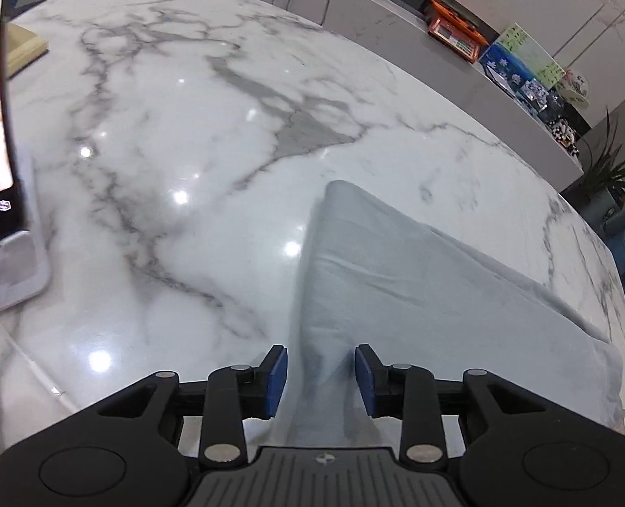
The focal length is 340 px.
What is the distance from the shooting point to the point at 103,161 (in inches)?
7.01

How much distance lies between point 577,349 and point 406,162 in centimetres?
26.1

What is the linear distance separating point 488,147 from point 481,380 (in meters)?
0.453

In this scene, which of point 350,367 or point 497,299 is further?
point 497,299

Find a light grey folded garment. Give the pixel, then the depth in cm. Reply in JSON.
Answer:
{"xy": [409, 278], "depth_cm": 21.7}

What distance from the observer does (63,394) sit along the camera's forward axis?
113 millimetres

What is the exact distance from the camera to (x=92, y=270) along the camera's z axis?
147 millimetres

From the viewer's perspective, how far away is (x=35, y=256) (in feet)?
0.433

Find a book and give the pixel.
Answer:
[25, 48]

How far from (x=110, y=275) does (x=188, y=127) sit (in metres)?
0.121

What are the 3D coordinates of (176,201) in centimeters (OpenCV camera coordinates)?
(-7.9, -3.1, 18.8)

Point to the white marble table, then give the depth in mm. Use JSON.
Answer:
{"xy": [170, 117], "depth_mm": 218}

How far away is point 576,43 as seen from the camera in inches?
41.37

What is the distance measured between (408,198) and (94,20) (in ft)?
1.203

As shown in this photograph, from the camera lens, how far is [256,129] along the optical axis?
247mm

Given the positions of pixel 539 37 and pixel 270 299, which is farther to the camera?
pixel 539 37

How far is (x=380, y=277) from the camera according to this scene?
0.207m

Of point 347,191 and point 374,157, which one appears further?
point 374,157

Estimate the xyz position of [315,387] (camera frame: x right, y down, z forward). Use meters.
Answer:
(0.001, 0.064, 0.155)

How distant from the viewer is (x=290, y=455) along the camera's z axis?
0.059 metres

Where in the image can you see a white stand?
[24, 270]
